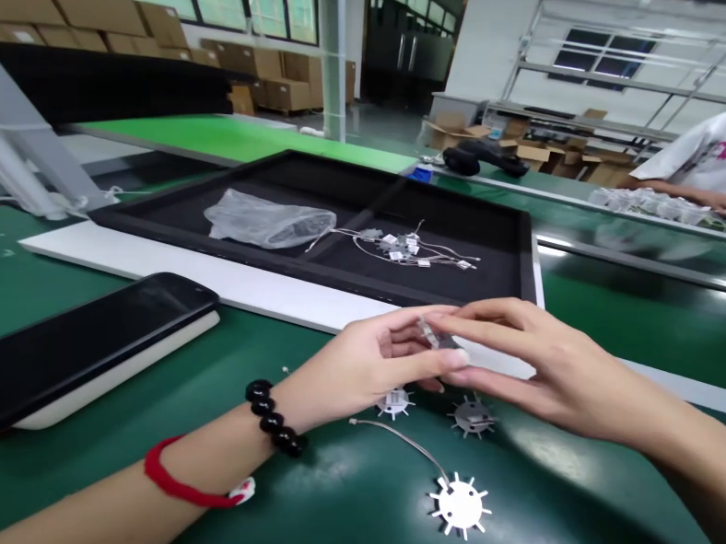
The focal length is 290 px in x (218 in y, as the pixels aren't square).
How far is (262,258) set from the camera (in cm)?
36.3

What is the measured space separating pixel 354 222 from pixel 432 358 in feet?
1.137

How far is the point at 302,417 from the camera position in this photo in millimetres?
156

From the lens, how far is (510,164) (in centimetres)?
83.5

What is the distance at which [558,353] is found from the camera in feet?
0.434

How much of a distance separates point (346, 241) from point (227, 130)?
0.777 meters

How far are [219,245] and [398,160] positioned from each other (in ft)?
2.045

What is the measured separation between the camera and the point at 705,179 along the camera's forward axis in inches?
32.61

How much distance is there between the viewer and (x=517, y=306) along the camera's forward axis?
0.557 feet

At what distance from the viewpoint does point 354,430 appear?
0.229 meters

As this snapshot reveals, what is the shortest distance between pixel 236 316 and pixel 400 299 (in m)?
0.175

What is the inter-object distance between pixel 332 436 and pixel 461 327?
17.3 centimetres

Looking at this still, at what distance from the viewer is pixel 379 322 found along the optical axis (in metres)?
0.191

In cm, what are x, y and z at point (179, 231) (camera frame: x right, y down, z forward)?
(-21.7, -6.1, 39.5)

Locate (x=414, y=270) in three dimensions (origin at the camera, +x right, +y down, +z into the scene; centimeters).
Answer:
(7.0, 0.0, 36.9)

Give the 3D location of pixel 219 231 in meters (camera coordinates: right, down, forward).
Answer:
(-0.172, -0.064, 0.397)

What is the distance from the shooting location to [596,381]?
126 mm
